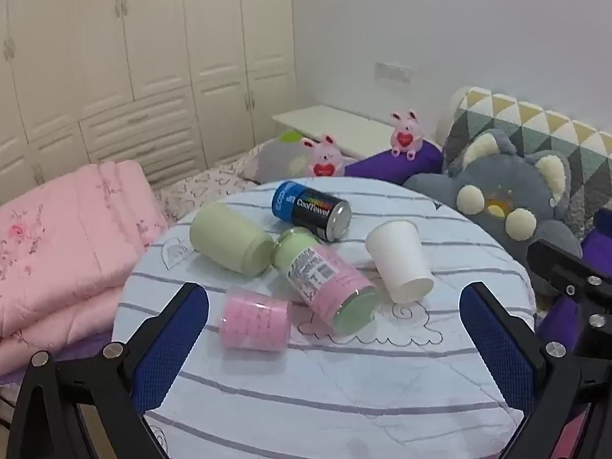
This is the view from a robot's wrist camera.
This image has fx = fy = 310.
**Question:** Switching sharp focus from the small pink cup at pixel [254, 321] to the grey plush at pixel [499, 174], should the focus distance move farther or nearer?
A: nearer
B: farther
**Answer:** B

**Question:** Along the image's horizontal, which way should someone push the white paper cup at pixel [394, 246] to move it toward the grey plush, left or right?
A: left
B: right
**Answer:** B

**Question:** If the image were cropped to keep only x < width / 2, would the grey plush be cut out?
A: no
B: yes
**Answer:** B

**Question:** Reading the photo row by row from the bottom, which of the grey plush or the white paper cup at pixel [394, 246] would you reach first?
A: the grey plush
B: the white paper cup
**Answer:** B

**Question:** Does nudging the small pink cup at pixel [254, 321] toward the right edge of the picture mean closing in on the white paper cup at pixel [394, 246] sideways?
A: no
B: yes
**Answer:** B

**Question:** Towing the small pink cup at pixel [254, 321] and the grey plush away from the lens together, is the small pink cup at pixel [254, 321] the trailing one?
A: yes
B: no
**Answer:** A

